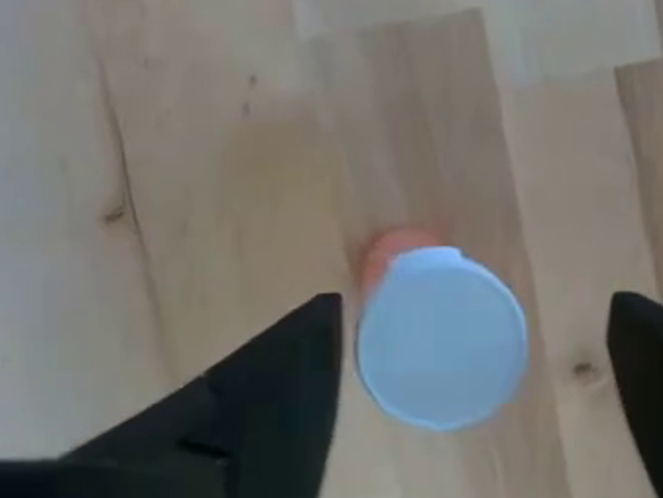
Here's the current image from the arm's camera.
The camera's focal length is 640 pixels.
What's the range from the camera to the spot at pixel (122, 205)? Answer: approx. 159 millimetres
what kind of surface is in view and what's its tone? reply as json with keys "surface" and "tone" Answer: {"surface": "wood", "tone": "light brown"}
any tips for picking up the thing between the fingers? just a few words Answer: grip the sides gently, keep it upright
In this picture, how far from the camera is the small red bottle at (439, 337)? Answer: approx. 98 millimetres
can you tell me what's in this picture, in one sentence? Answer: a small orange-pink bottle with a round pale bluish-white cap stands on a light wooden surface, seen from above between two black gripper fingers.
